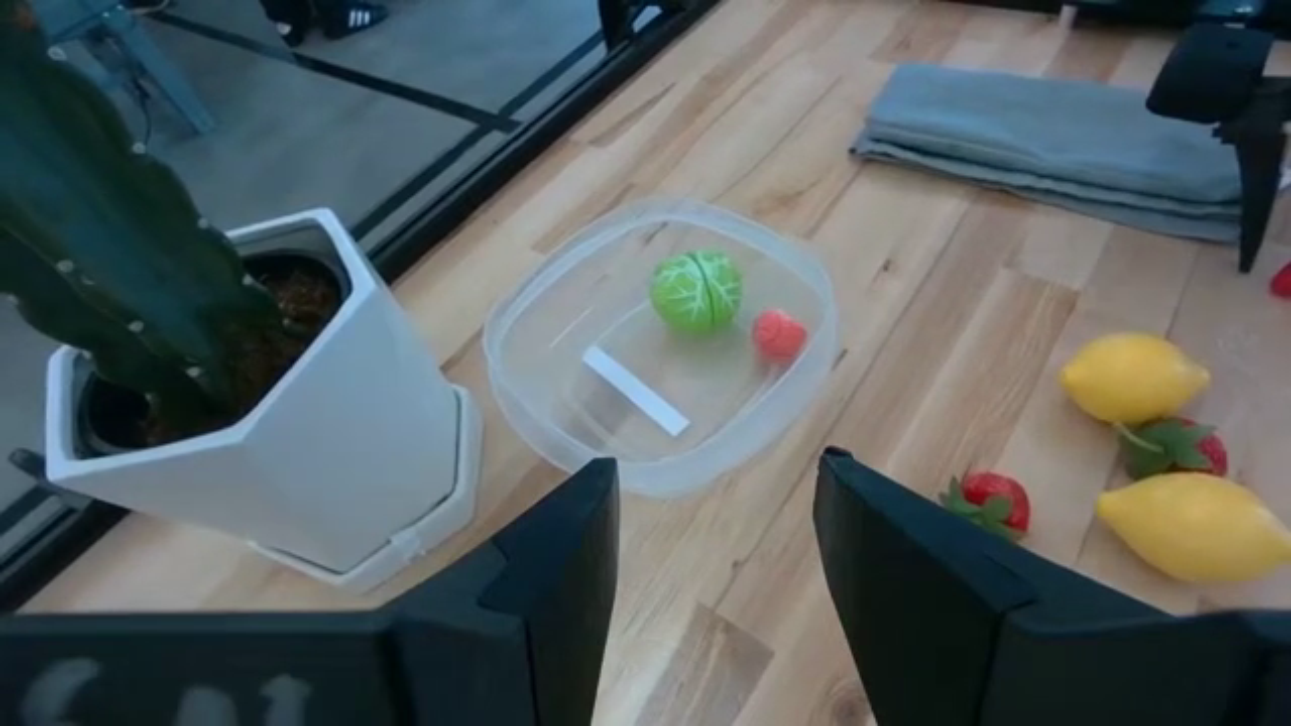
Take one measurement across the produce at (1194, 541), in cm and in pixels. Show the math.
Real size: about 4.1 cm
Edge pixels: (1194, 474), (1194, 581)
Apparent size = 581 - 474 = 107 px
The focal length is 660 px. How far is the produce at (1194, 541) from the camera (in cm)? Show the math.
Depth = focal length * real size / apparent size = 660 * 4.1 / 107 = 25.3 cm
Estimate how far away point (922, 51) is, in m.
0.537
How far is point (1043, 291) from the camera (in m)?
0.370
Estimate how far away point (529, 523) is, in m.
0.079
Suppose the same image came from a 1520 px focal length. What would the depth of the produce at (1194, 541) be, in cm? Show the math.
Depth = focal length * real size / apparent size = 1520 * 4.1 / 107 = 58.2 cm
